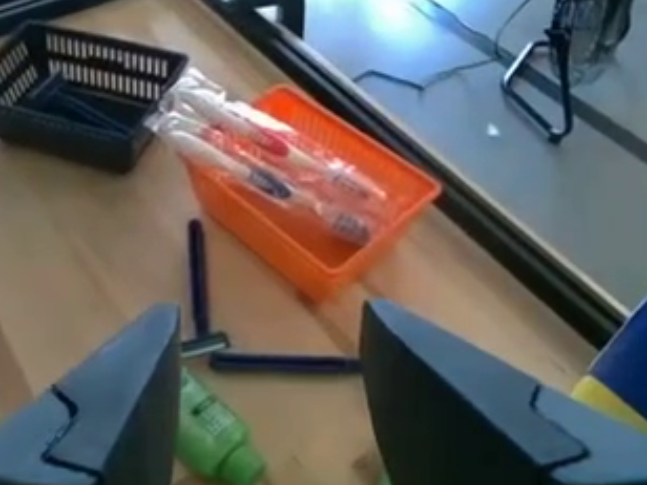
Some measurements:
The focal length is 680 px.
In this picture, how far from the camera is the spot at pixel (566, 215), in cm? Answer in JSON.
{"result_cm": 175.1}

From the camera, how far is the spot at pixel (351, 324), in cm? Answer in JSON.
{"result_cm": 46.2}

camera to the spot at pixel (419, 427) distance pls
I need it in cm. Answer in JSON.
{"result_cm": 8.7}

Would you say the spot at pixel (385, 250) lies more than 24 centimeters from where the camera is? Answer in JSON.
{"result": true}

